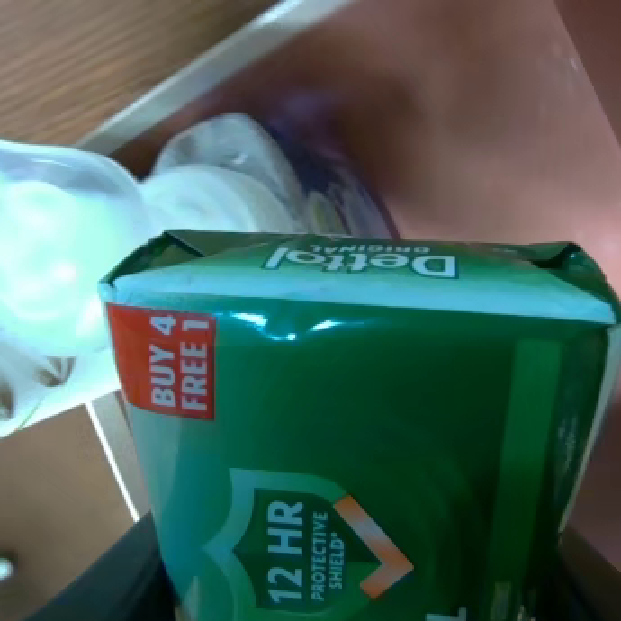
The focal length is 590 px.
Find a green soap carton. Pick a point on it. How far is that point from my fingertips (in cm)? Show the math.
Where the fingertips would meet: at (357, 535), depth ≈ 9.5 cm
Green soap carton: at (369, 378), depth ≈ 5.5 cm
Forward = object depth - fingertip depth = 5.5 - 9.5 = -4.0 cm
Right of the fingertips ≈ 0.1 cm
Down from the fingertips ≈ -2.9 cm
Straight-line distance = √(forward² + right² + down²) = √((-4.0)² + 0.1² + (-2.9)²) = 4.9 cm
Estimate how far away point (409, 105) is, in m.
0.240
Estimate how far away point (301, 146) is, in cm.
25.3
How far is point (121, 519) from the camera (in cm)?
30.0
